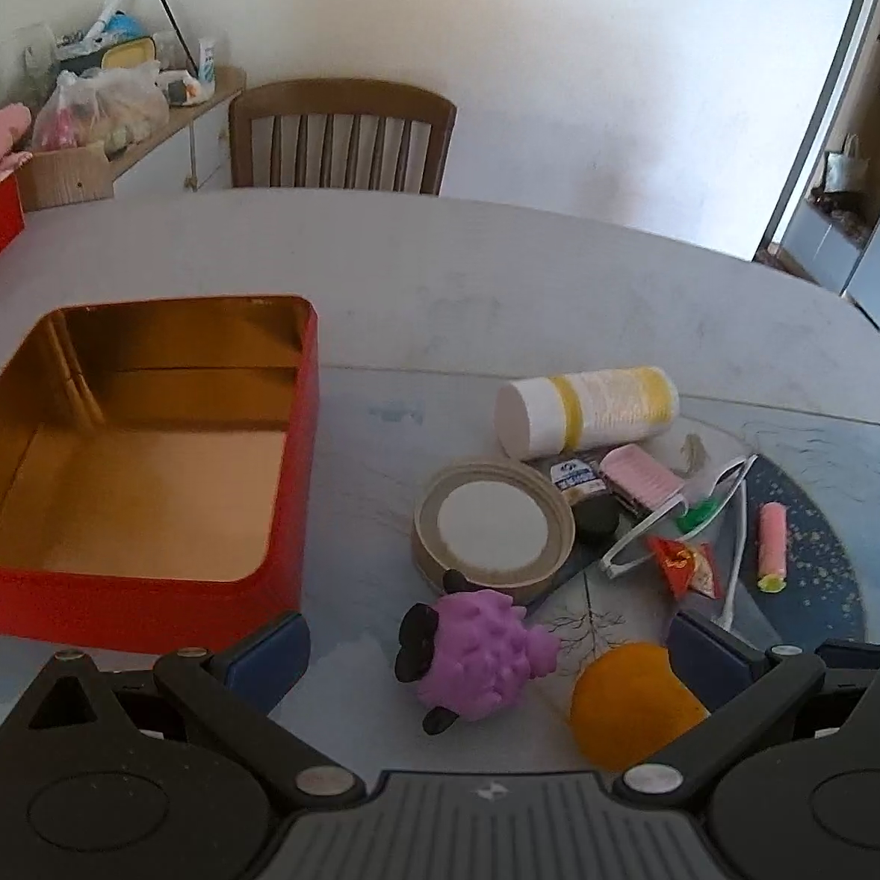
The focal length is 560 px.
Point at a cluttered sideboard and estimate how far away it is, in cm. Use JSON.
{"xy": [122, 111], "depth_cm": 49.6}
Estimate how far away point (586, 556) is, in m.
0.281
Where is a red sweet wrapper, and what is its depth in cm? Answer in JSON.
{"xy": [683, 567], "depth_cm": 26.1}
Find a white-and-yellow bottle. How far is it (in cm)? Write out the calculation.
Location: (589, 417)
Endpoints: (581, 372), (592, 449)
Span in pixels = √((592 - 581)² + (449 - 372)²) = 78 px
Physical span ≈ 4.3 cm
Distance from the camera = focal length · physical span / span in pixels = 560 · 4.3 / 78 = 30.9 cm
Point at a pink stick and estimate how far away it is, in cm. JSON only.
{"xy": [772, 537], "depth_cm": 29.8}
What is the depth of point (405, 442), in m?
0.311
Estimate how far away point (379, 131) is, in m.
0.942
